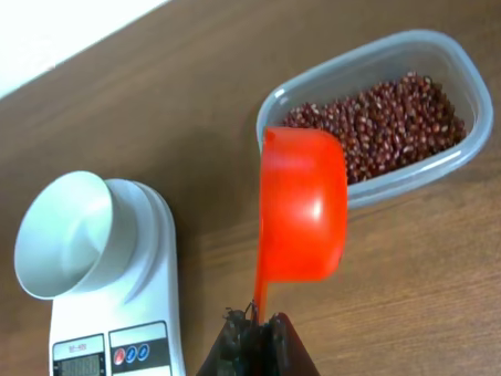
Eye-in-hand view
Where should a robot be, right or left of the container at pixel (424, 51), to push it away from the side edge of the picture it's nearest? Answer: right
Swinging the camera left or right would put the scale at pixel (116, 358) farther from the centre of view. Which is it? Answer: right
